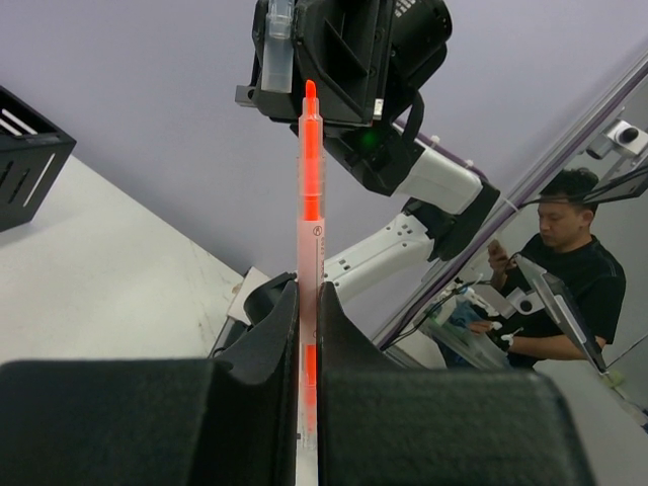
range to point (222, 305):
64cm
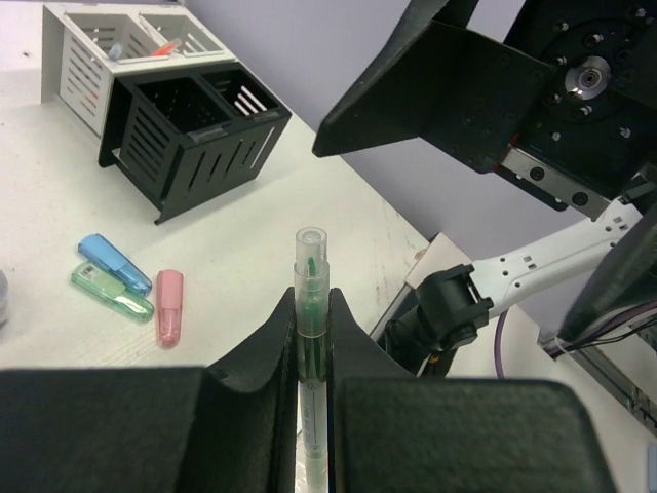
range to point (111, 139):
46cm
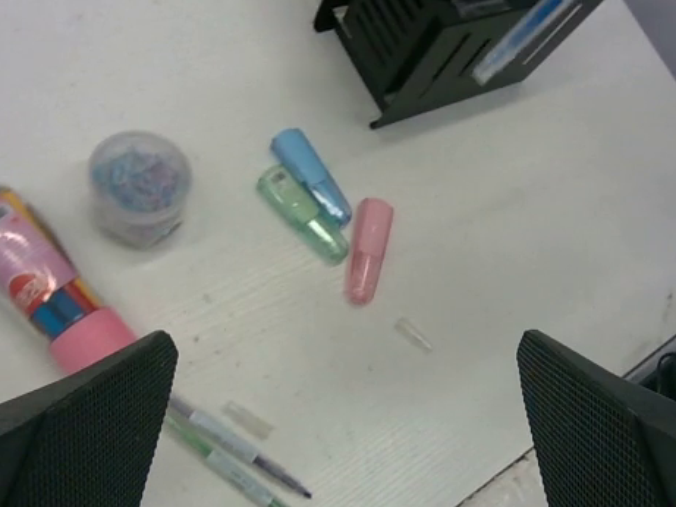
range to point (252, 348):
39cm
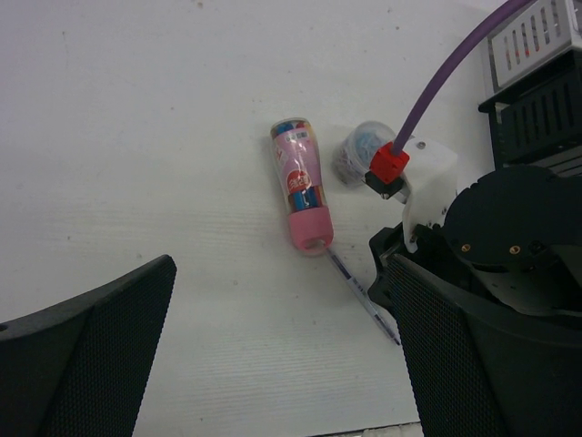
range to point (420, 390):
11cm
